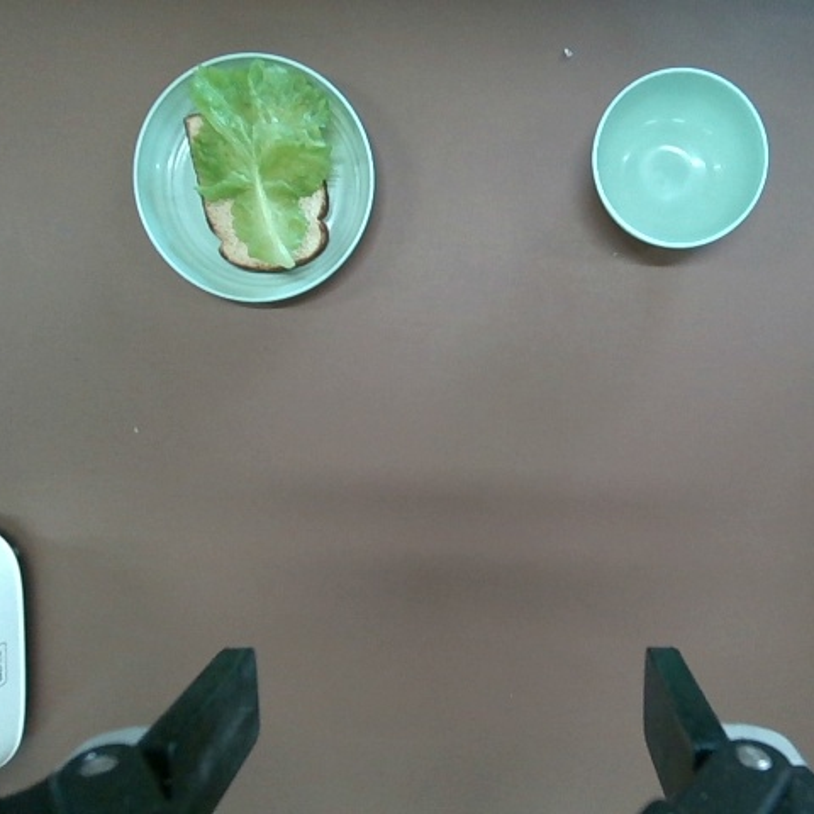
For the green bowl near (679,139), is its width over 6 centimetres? yes
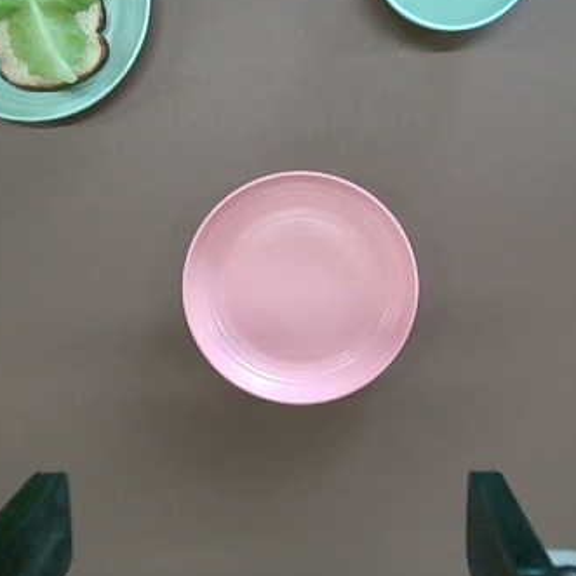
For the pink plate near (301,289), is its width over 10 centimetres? yes
